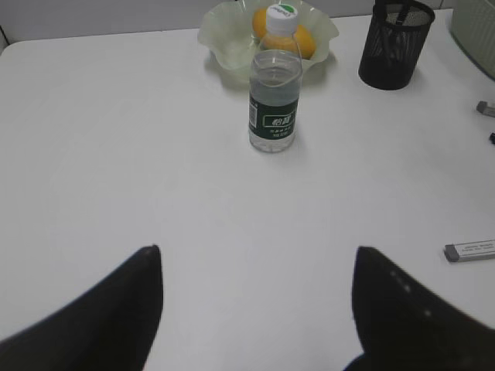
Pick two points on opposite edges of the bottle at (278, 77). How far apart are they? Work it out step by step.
Real size ≈ 5.4 cm
Endpoints: (251, 74), (300, 81)
Size in the image = √((300 - 251)² + (81 - 74)²) = 49 px
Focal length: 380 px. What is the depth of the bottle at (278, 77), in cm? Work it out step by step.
Depth = focal length × real size / size in the image = 380 × 5.4 / 49 = 41.9 cm
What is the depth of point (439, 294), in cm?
36.2
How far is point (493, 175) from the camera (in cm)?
45.9
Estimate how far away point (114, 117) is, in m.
0.519
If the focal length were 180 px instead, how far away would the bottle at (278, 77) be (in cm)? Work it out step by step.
Depth = focal length × real size / size in the image = 180 × 5.4 / 49 = 19.8 cm
